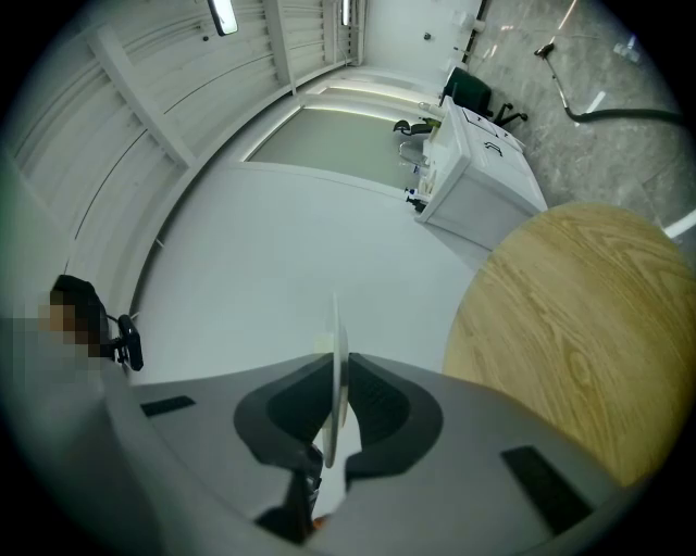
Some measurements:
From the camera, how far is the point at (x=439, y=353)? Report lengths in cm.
76.1 centimetres
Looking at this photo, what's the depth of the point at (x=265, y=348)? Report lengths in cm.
77.5 centimetres
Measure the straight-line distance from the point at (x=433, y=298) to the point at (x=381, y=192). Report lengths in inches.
29.9 inches
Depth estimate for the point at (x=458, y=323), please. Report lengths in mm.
450 millimetres
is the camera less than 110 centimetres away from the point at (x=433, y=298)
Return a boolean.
true
